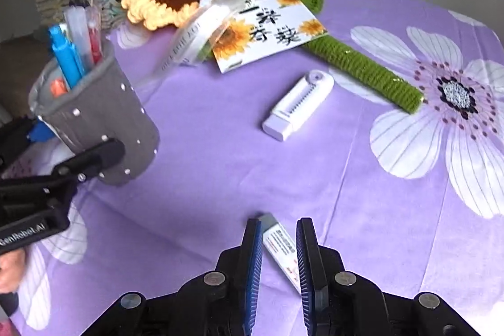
How about the white correction-tape roller, does it exceed 1 cm across? Yes.
what is distance of the white correction-tape roller to the camera
[centimetres] 21.2 cm.
